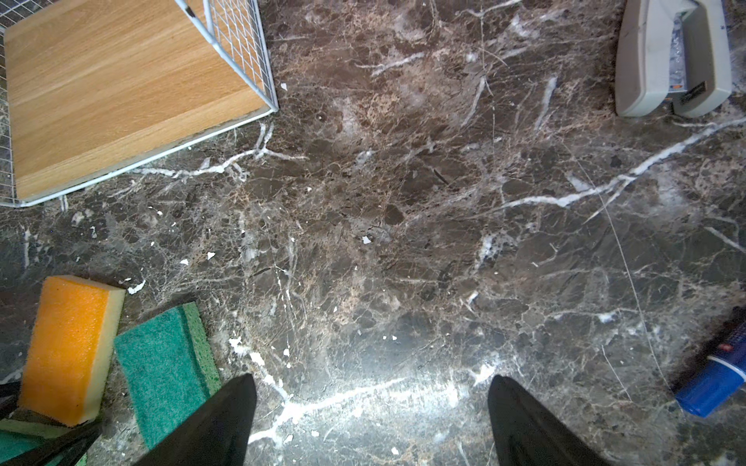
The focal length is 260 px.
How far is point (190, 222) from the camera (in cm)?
25.5
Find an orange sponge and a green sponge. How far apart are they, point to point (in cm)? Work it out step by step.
Orange sponge: pixel (66, 371), depth ≈ 24.6 cm
Green sponge: pixel (164, 355), depth ≈ 22.9 cm
Offset in the image plane ≈ 10.9 cm
Depth offset = 24.6 − 22.9 = 1.7 cm
Distance = √(offset in the image plane² + depth offset²) = √(10.9² + 1.7²) = 11.0 cm
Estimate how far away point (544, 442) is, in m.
0.066
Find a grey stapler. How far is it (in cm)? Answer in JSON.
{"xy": [643, 52], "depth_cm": 17.8}
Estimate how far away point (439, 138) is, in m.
0.223
